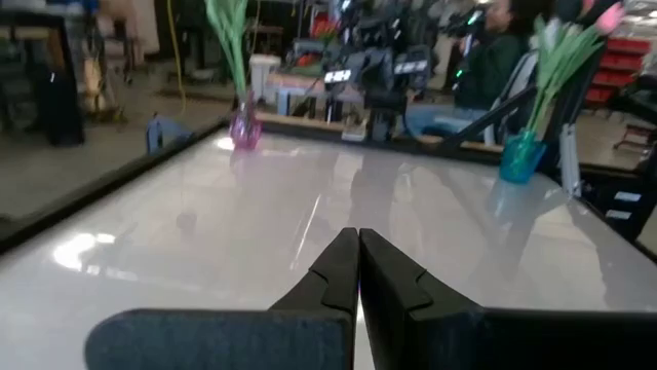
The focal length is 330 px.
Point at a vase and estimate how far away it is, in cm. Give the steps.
Pixel: (524, 152)
Edges: (508, 181), (533, 132)
Size in the image = √((533 - 508)² + (181 - 132)²) = 55 px
Real size ≈ 10.0 cm
Distance = focal length · real size / size in the image = 330 · 10.0 / 55 = 60.0 cm
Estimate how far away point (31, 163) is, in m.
2.42
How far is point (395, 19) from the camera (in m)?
0.54
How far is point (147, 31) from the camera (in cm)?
476.8
